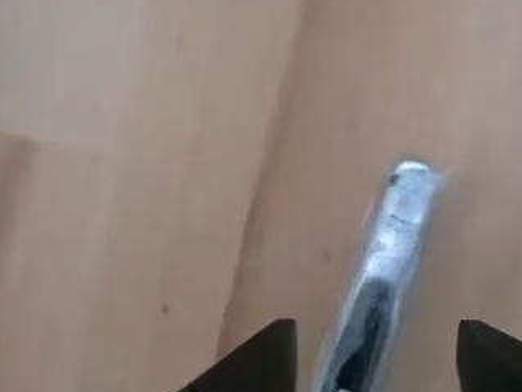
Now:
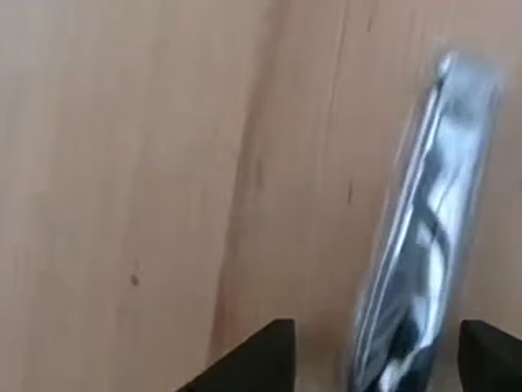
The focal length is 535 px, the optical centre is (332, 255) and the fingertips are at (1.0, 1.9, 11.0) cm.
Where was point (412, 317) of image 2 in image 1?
[362, 352]
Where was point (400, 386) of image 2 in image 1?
out of view
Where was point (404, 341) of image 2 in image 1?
[353, 371]
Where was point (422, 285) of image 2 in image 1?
[371, 329]
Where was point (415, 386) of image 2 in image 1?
out of view
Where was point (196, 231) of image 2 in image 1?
[211, 276]
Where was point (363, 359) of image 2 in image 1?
[322, 384]
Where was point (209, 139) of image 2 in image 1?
[225, 208]
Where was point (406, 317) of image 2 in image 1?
[356, 352]
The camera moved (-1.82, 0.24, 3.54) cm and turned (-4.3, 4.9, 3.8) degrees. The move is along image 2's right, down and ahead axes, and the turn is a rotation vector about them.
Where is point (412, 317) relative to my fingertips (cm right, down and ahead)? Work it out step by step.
Same point in image 1: (362, 352)
Lens distortion: small
Without the rotation = (362, 352) rotated by (4.3, -4.9, -3.8) degrees = (321, 310)
Disparity in x = 321 - 412 = -91 px
Pixels from centre = 321 - 332 = -11 px
Depth = (focal length * move right - pixels from centre * move ahead) / disparity = (535 * (-1.82) - (-11) * 3.54) / (-91) = (-973.7 - (-38.94)) / (-91) = -934.76 / (-91) = 10.3 cm
Right of the camera = (x - centre x) * depth / focal length = (412 - 332) * 10.3 / 535 = 1.5 cm
Down from the camera = (y - centre y) * depth / focal length = (317 - 255) * 10.3 / 535 = 1.2 cm
From the fingertips = (right, down, depth) - fingertips = (1.5, 1.2, 10.3) - (1.0, 1.9, 11.0) = (0.5, -0.7, -0.7) cm
Between the fingers? yes
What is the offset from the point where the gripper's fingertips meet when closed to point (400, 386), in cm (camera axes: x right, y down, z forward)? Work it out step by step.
Same point in image 1: out of view, so can't triangulate
Estimated depth ~ 10.4 cm
Right of the camera = (x - centre x) * depth / focal length = (400 - 332) * 10.4 / 535 = 1.3 cm
Down from the camera = (y - centre y) * depth / focal length = (386 - 255) * 10.4 / 535 = 2.5 cm
From the fingertips = (right, down, depth) - fingertips = (1.3, 2.5, 10.4) - (1.0, 1.9, 11.0) = (0.3, 0.6, -0.6) cm
Between the fingers? yes
